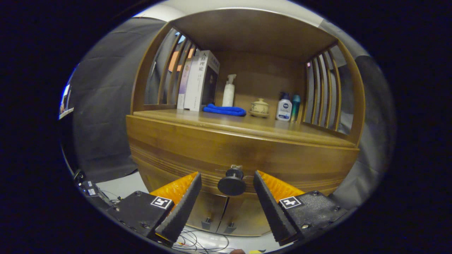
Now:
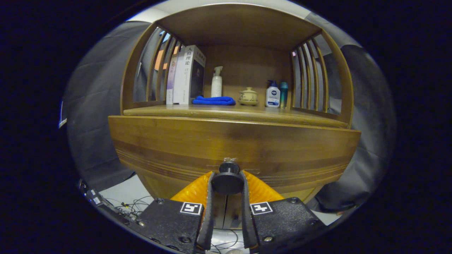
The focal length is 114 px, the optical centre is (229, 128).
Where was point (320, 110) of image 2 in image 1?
[330, 127]
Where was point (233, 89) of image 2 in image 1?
[245, 98]
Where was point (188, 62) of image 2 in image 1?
[202, 68]
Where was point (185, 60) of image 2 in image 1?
[199, 66]
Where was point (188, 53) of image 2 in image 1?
[202, 59]
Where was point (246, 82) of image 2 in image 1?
[259, 92]
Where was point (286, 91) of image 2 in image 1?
[298, 105]
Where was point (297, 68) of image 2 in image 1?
[311, 80]
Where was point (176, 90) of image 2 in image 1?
[188, 96]
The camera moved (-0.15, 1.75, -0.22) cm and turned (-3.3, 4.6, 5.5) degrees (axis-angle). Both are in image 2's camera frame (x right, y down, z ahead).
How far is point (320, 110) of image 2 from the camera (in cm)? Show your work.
Same point in image 1: (330, 127)
Lens distortion: too large to triangulate
Estimated depth ≈ 26.7 cm
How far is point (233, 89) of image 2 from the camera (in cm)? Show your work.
Same point in image 1: (245, 98)
Lens distortion: too large to triangulate
Estimated depth ≈ 49.6 cm
